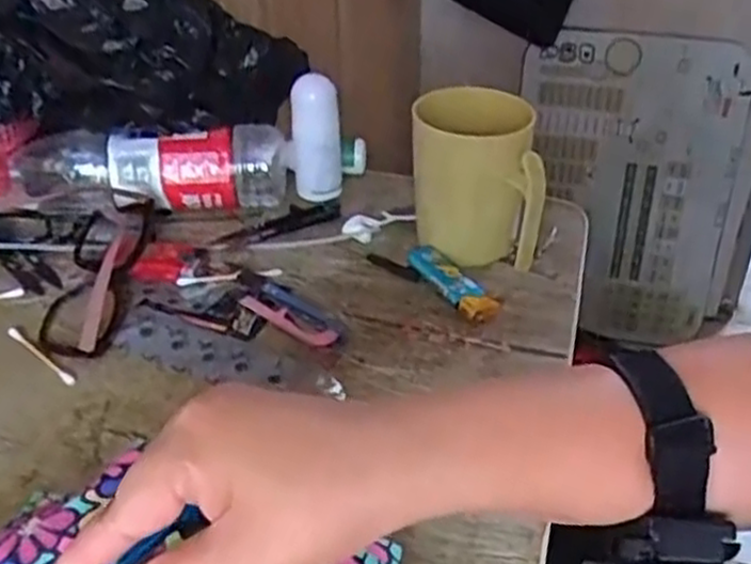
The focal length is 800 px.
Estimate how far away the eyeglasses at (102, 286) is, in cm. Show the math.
Opposite edges: (134, 203), (65, 356)
Real span ~ 11.1 cm
Span in pixels = sqrt((134 - 65)**2 + (356 - 203)**2) = 168 px
Distance = focal length * real span / span in pixels = 800 * 11.1 / 168 = 52.9 cm
